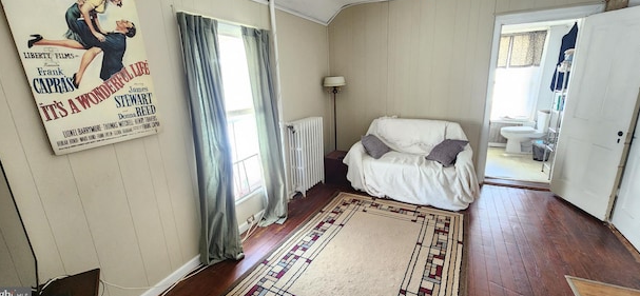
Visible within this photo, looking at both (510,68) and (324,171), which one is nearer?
(324,171)

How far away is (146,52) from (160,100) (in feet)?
0.98

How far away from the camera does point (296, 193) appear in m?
3.41

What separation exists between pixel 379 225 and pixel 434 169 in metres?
0.86

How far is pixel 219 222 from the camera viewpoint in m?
2.17

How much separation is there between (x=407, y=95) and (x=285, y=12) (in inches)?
74.3

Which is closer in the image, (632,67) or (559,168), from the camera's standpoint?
(632,67)

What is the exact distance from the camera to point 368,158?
3256 millimetres

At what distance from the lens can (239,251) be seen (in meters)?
2.26

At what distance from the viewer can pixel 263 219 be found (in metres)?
2.82

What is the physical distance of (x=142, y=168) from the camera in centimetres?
172

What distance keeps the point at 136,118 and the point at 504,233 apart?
10.0 feet

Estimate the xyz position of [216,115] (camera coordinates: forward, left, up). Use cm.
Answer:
(204, 77, 24)

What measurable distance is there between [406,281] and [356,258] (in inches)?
16.2

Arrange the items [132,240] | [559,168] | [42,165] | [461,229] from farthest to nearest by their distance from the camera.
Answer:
[559,168] → [461,229] → [132,240] → [42,165]

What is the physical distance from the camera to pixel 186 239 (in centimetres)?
207

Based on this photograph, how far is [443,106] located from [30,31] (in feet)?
12.2

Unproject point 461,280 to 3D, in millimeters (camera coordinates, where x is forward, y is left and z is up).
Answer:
(1941, -997, -938)

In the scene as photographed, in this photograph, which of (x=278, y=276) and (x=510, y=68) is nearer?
(x=278, y=276)

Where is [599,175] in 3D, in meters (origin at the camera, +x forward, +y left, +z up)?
(2.61, -2.65, -0.26)

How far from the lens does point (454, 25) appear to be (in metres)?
3.26

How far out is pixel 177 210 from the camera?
1973 mm

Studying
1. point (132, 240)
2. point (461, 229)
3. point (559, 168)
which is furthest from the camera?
point (559, 168)
